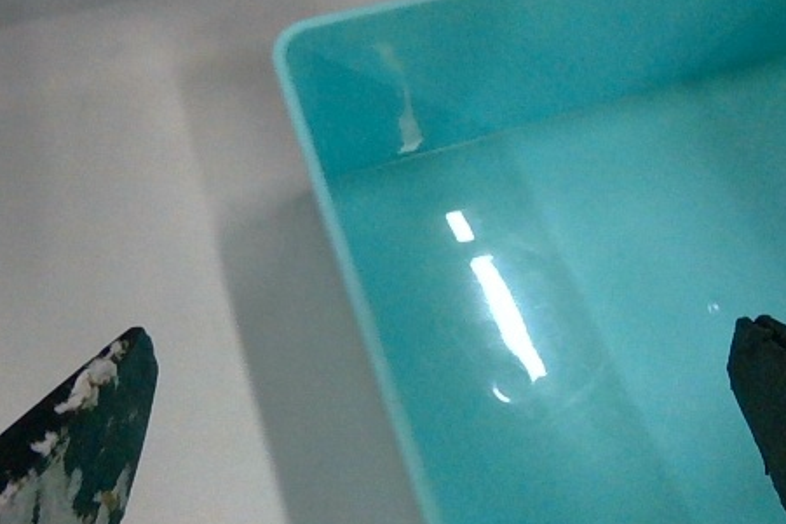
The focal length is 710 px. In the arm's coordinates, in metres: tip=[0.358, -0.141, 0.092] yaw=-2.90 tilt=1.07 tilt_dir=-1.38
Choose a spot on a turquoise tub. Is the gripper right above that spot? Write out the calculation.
Turquoise tub: pixel (584, 331)
Spot straight below the gripper: (377, 505)
Error right in the picture ≈ 0.087 m
Error up in the picture ≈ 0.063 m
Picture right, in the arm's axes = (cos(yaw), sin(yaw)) = (cos(-2.90), sin(-2.90)) = (-0.971, -0.239)
Picture up, in the arm's axes = (-sin(yaw), cos(yaw)) = (0.239, -0.971)
Move = error right × picture right + error up × picture up = 0.087 × (-0.971, -0.239) + 0.063 × (0.239, -0.971) = (-0.069, -0.082) m
Target = tip + move = (0.358, -0.141) + (-0.069, -0.082) = (0.289, -0.223) m
Distance to move = √((-0.069)² + (-0.082)²) = 0.107 m
Lined up (within 0.02 m)? 0.107 ≥ 0.02, so no
